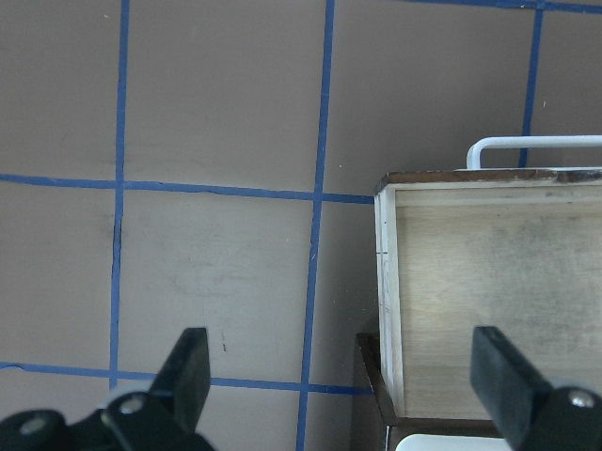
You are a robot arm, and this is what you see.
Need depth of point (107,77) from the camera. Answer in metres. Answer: The depth is 0.518 m.
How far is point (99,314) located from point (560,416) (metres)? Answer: Somewhere around 0.550 m.
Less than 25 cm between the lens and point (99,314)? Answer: nope
